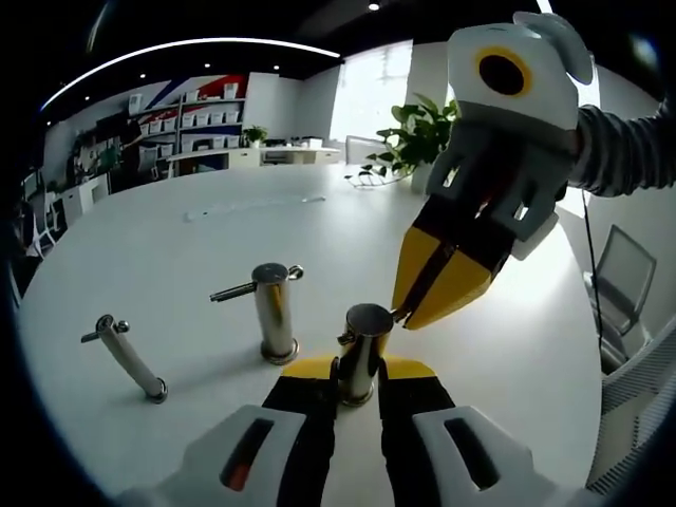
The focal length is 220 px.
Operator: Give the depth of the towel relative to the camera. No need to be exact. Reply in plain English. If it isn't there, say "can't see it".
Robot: can't see it
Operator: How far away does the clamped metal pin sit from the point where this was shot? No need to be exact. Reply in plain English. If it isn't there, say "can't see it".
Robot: Close to 0.1m.
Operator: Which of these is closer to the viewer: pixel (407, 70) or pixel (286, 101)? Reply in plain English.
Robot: The nearer one is pixel (407, 70).
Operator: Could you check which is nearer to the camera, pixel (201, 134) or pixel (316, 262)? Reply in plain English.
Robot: Pixel (316, 262) is in front.
